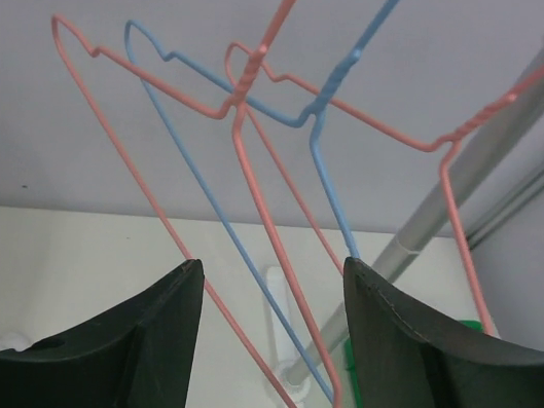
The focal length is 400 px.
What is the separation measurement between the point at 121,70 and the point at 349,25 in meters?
0.27

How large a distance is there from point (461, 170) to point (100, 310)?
20.35 inches

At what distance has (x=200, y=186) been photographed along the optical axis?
65.7 cm

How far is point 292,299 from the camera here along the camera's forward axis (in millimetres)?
653

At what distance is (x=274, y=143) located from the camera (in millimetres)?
602

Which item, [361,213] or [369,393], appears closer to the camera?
[369,393]

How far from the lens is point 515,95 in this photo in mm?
177

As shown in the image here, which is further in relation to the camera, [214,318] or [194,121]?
[214,318]

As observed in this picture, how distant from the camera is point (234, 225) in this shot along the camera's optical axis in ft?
2.36

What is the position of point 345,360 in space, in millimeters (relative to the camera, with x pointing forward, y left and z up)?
(613, -113, -242)

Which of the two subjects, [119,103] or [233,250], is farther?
[233,250]

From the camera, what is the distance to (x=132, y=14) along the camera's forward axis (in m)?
0.43

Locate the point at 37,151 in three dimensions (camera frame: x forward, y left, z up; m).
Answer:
(0.563, 0.332, 0.074)

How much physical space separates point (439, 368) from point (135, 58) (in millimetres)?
489

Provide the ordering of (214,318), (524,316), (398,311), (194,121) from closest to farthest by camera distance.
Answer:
(398,311) → (194,121) → (214,318) → (524,316)

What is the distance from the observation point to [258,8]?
0.44 meters

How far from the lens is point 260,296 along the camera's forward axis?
2.083 ft

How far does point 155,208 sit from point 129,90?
0.664ft

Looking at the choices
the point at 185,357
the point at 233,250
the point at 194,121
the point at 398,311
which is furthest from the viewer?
the point at 233,250

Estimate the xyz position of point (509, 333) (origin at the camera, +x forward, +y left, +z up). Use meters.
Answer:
(0.770, -0.463, -0.253)

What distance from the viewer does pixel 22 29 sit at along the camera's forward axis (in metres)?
0.43

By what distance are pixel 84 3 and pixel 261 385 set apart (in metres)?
0.52

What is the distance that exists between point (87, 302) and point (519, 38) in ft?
2.22
